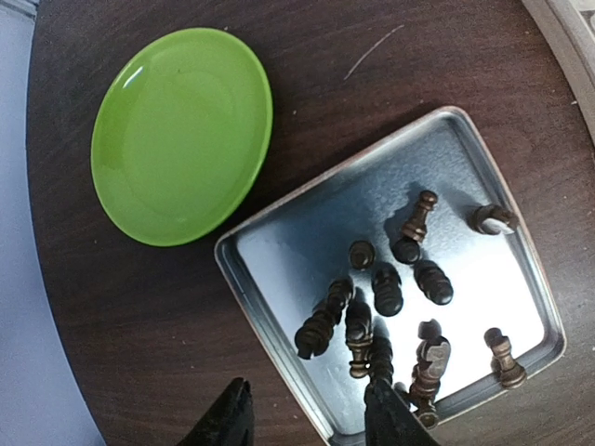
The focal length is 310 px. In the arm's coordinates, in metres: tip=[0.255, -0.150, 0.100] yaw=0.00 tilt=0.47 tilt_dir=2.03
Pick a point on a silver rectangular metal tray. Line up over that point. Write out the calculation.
Silver rectangular metal tray: pixel (280, 252)
Where the gripper would land: (330, 346)
Offset right in the picture ≈ -0.038 m
Offset up in the picture ≈ 0.040 m
Picture right, in the arm's axes = (cos(yaw), sin(yaw)) = (cos(0.00), sin(0.00)) = (1.000, 0.000)
Picture up, in the arm's axes = (-sin(yaw), cos(yaw)) = (0.000, 1.000)
Move = offset right · picture right + offset up · picture up = -0.038 · (1.000, 0.000) + 0.040 · (0.000, 1.000) = (-0.038, 0.040) m
New position = tip + move = (0.255, -0.150) + (-0.038, 0.040) = (0.217, -0.110) m
Distance to move = √((-0.038)² + 0.040²) = 0.055 m
Lined up to begin with (within 0.02 m)? 0.055 ≥ 0.02, so no
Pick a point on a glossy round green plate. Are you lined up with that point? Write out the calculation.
Glossy round green plate: pixel (181, 135)
Where the gripper would land: (330, 346)
Offset right in the picture ≈ -0.109 m
Offset up in the picture ≈ 0.118 m
Picture right, in the arm's axes = (cos(yaw), sin(yaw)) = (cos(0.00), sin(0.00)) = (1.000, 0.000)
Picture up, in the arm's axes = (-sin(yaw), cos(yaw)) = (0.000, 1.000)
Move = offset right · picture right + offset up · picture up = -0.109 · (1.000, 0.000) + 0.118 · (0.000, 1.000) = (-0.109, 0.118) m
New position = tip + move = (0.255, -0.150) + (-0.109, 0.118) = (0.146, -0.032) m
Distance to move = √((-0.109)² + 0.118²) = 0.161 m
Lined up (within 0.02 m)? 0.161 ≥ 0.02, so no
